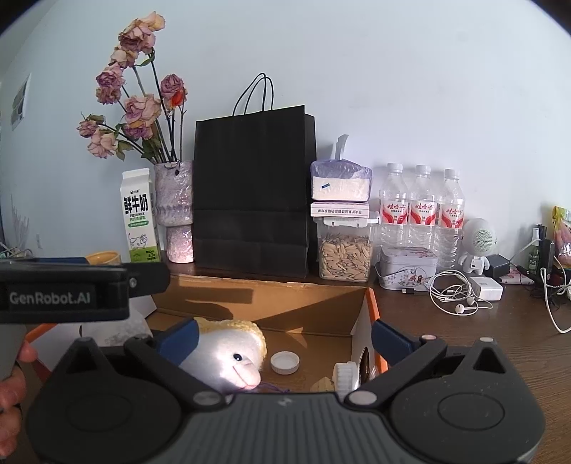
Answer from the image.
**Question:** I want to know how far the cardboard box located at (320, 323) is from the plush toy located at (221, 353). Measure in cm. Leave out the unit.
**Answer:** 17.2

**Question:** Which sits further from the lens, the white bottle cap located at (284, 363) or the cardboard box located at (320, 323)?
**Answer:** cardboard box

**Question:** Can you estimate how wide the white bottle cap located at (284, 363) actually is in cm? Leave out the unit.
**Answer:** 3.0

